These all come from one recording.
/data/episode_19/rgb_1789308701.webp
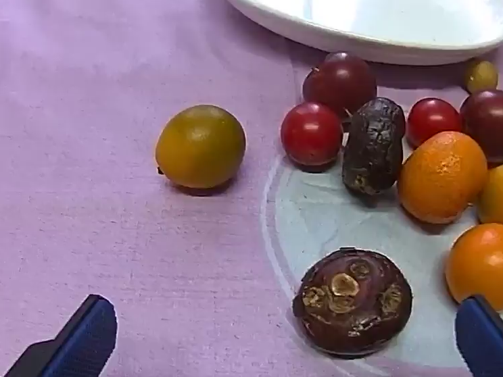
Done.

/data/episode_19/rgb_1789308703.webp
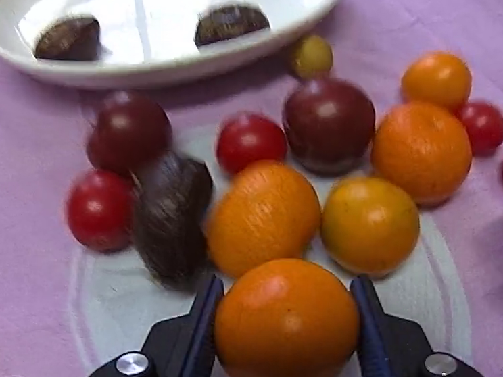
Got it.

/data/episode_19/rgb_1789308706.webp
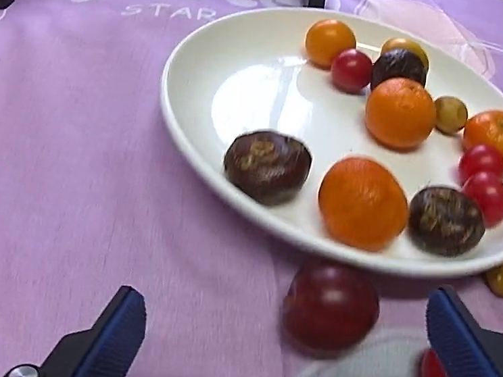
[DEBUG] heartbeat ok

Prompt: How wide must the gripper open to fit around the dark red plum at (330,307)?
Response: 3.7 cm.

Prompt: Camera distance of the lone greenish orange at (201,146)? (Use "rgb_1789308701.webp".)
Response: 17.4 cm.

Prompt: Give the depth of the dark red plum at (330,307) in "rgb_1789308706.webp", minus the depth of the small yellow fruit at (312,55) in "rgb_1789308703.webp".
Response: -6.7 cm.

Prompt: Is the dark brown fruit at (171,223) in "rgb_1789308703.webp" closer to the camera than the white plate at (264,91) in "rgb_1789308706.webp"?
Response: Yes.

